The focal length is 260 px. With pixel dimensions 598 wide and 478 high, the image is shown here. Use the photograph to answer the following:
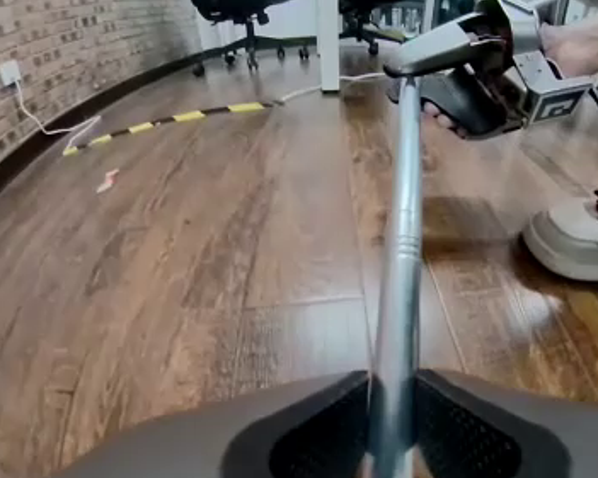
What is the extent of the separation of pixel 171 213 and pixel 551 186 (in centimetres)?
58.3

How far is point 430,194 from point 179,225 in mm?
331

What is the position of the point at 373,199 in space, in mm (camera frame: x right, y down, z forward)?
(94, -51, 315)

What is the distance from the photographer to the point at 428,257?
233 millimetres

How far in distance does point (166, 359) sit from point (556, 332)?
0.344m

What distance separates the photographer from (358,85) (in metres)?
0.759

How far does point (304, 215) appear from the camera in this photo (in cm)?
31.3

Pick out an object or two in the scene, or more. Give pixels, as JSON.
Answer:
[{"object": "tube", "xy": [401, 261]}]

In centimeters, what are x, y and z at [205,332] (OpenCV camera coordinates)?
(-8.5, 8.0, 22.3)

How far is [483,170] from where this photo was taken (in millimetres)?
325

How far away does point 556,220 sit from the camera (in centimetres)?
17.4

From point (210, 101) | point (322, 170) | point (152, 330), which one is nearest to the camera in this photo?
point (152, 330)

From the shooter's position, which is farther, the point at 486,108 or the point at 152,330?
the point at 152,330

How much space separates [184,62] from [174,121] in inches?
75.13

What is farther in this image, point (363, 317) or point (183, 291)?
point (183, 291)

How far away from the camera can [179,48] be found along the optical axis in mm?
1933

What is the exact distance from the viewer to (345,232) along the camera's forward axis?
28.0cm

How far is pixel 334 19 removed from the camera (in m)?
0.579
